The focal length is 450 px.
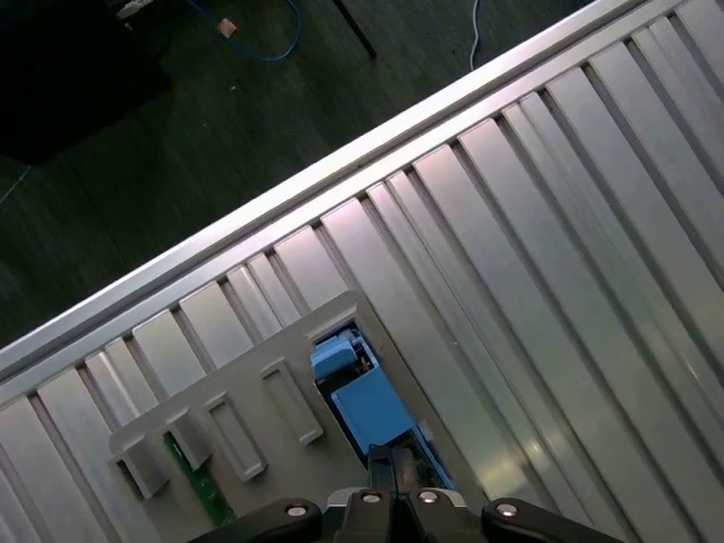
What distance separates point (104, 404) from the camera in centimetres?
32.4

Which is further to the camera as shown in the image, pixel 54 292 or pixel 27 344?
pixel 54 292

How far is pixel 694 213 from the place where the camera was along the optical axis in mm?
335

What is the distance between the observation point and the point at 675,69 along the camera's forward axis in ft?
1.114

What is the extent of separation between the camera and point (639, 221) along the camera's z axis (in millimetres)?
334

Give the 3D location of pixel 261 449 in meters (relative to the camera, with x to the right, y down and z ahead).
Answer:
(-0.070, 0.121, 0.312)

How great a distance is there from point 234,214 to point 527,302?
226 mm

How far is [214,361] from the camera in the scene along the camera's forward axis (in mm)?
322

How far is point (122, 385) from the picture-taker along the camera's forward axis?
1.050ft

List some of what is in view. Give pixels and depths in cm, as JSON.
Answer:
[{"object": "grey holder", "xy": [253, 373], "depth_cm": 31.4}, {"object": "ribbed table", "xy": [543, 260], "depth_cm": 33.2}, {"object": "disk", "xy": [369, 411], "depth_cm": 16.6}]

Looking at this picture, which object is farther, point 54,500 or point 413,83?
point 413,83

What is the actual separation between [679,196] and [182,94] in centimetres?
119.6

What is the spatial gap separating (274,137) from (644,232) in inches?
39.99

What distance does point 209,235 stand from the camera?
1.073 feet

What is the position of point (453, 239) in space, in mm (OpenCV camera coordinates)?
(67, -28, 333)

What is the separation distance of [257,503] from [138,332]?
14.9 centimetres

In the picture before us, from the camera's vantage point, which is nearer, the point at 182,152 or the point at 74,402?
the point at 74,402

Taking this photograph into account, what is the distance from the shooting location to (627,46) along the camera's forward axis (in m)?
0.344
